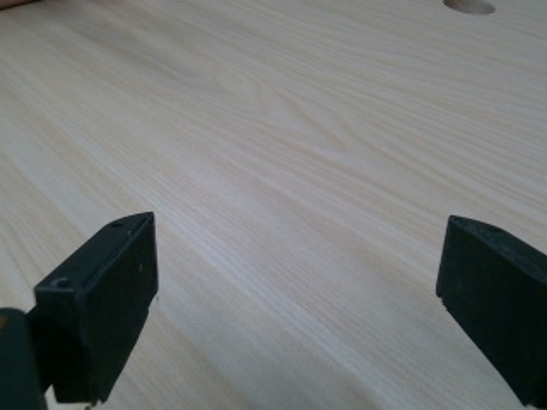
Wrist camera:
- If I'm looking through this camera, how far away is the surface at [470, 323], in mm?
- It's about 88 mm away.
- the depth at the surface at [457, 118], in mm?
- Looks like 246 mm.
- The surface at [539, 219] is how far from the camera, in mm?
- That's 190 mm.
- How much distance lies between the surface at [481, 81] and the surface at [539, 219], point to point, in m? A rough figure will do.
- 0.14 m or so.
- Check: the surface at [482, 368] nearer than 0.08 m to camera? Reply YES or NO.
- NO
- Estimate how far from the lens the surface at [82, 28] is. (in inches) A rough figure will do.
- Roughly 12 in.
